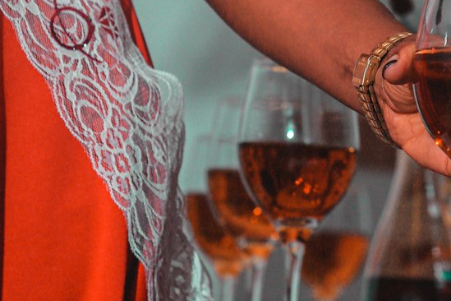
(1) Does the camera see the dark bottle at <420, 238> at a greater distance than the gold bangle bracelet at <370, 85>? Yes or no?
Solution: yes
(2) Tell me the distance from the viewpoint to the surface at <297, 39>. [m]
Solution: Depth: 1.115 m.
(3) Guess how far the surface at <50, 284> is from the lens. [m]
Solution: About 1.032 m.
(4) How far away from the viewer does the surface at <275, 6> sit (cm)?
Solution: Around 112.8 cm.
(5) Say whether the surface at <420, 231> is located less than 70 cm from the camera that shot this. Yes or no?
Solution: no
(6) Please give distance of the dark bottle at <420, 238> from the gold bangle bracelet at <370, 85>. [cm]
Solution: 62.0 cm
